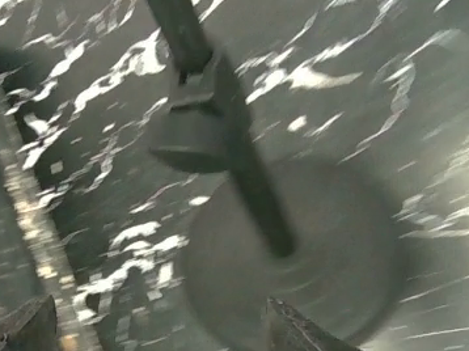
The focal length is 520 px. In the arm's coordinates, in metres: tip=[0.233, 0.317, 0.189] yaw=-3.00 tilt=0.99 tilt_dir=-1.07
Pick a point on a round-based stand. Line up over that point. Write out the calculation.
Round-based stand: at (342, 275)
Going straight down, the gripper lands at: (280, 287)
Gap right in the image ≈ 0.029 m
Gap up in the image ≈ 0.006 m
Image right, in the arm's axes = (cos(yaw), sin(yaw)) = (cos(-3.00), sin(-3.00)) = (-0.990, -0.141)
Image up, in the arm's axes = (-sin(yaw), cos(yaw)) = (0.141, -0.990)
Move = gap right * image right + gap up * image up = 0.029 * (-0.990, -0.141) + 0.006 * (0.141, -0.990) = (-0.028, -0.010) m
New position = tip + move = (0.233, 0.317) + (-0.028, -0.010) = (0.205, 0.307) m
Distance to move = sqrt((-0.028)^2 + (-0.010)^2) = 0.030 m
Lined up before moving (within 0.02 m)? 0.030 >= 0.02, so no
